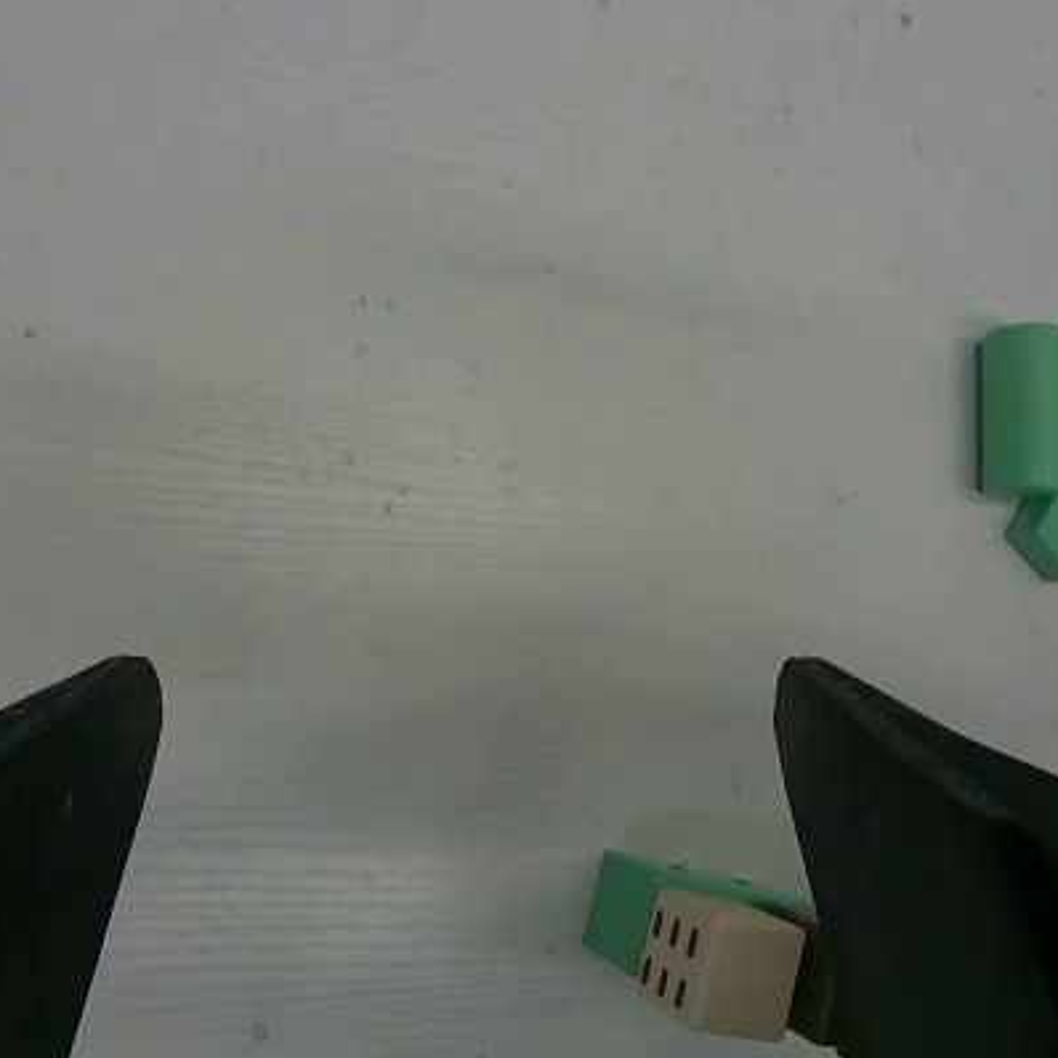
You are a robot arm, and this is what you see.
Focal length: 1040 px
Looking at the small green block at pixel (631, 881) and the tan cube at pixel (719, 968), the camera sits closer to the tan cube.
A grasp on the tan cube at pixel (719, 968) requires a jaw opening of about 3.9cm.
